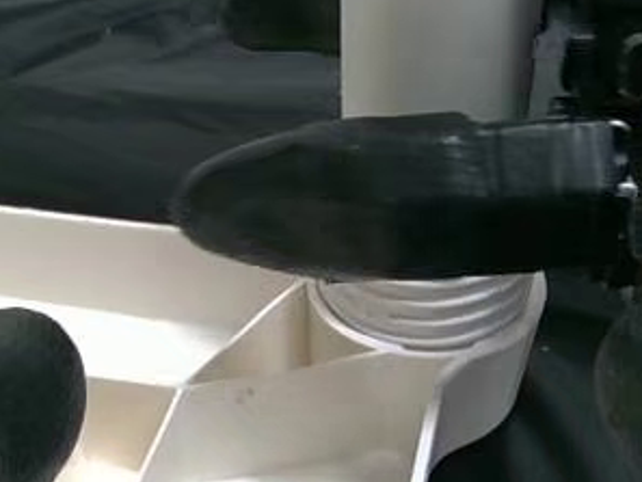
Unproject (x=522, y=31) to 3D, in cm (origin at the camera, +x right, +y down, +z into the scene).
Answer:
(3.5, -3.7, 16.0)

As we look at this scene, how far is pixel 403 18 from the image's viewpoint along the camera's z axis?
0.510 ft

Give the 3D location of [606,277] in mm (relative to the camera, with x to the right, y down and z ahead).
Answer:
(46, 6, 143)

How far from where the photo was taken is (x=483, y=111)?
16.5 cm

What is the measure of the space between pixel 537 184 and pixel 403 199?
0.02 m

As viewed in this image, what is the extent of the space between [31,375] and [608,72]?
0.11 metres

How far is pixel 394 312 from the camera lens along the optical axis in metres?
0.19

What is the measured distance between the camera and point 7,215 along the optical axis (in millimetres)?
247

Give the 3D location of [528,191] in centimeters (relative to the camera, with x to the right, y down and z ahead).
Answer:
(3.1, -0.7, 13.3)

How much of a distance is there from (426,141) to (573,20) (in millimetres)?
50

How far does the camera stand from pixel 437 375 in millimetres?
192

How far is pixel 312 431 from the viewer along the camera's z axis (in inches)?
7.71

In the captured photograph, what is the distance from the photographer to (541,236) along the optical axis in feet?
0.45

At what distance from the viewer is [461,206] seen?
13.2 centimetres

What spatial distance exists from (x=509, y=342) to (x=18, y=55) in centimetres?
32.2

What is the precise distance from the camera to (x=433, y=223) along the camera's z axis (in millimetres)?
133

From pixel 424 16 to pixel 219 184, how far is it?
0.149 ft

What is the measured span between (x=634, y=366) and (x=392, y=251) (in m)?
0.05
